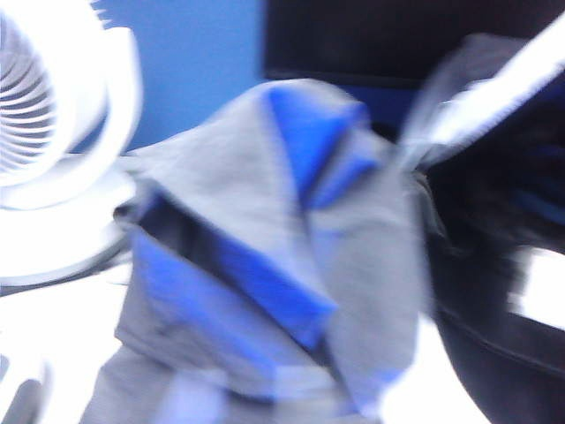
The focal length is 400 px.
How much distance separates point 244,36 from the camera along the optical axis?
555mm

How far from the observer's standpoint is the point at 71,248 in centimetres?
40.2

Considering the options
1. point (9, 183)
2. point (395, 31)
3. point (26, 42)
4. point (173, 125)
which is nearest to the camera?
point (26, 42)

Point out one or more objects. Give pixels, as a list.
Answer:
- gray clothes (274, 256)

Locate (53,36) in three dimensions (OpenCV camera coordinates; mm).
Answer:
(-188, -140, 318)

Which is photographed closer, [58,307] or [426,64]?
[58,307]

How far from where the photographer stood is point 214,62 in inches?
22.62

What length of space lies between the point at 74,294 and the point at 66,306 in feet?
0.05

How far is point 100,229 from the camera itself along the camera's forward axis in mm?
418

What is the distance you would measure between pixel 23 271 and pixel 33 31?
0.22 m

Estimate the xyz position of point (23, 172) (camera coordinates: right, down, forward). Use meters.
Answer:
(-0.241, -0.037, 0.364)

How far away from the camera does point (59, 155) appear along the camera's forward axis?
363mm

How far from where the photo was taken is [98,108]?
0.40m

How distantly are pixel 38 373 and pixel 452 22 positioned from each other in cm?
51.5

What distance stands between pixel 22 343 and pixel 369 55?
0.43 metres

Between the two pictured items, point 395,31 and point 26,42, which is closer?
point 26,42

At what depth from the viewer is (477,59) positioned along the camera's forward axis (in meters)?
0.43

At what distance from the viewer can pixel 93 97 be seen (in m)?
0.38
